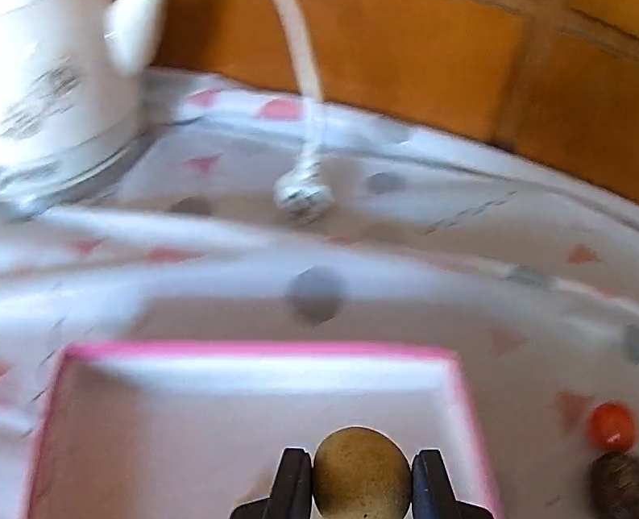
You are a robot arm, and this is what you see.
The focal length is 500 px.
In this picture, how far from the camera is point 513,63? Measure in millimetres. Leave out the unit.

340

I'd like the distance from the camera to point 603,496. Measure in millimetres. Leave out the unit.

195

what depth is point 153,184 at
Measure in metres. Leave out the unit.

0.343

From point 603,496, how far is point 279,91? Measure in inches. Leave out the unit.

14.5

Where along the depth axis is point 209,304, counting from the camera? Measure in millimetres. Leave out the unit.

257

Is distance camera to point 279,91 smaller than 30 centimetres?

No.

